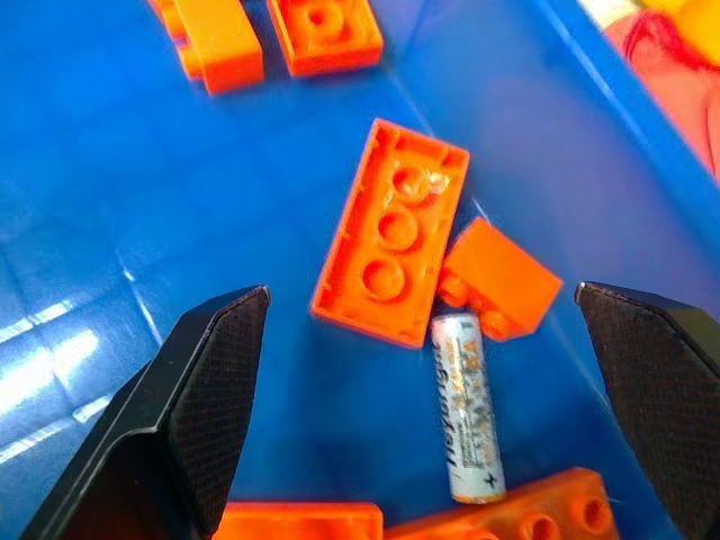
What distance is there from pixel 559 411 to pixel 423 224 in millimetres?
66

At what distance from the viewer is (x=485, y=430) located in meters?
0.11

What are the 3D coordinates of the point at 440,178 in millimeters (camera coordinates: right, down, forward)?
(25, -27, 132)

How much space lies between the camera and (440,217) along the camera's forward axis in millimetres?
128

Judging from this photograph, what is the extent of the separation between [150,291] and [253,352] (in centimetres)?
4.7

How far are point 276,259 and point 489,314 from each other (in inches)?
2.45

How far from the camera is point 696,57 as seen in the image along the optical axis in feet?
0.50

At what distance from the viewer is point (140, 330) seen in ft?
0.39

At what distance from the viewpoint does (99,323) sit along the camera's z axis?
117mm

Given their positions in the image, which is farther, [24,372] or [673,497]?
[24,372]

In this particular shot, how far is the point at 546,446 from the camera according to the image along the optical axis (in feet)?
0.40

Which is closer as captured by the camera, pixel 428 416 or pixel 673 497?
pixel 673 497

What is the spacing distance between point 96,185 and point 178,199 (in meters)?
0.02

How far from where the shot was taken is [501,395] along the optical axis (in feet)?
0.41

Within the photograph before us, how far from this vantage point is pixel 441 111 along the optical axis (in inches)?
5.84

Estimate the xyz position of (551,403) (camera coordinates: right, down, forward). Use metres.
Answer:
(0.056, 0.038, 0.126)

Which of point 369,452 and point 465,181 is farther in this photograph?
point 465,181

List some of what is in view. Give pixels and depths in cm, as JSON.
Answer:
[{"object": "long orange block", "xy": [388, 234], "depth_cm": 12.5}]
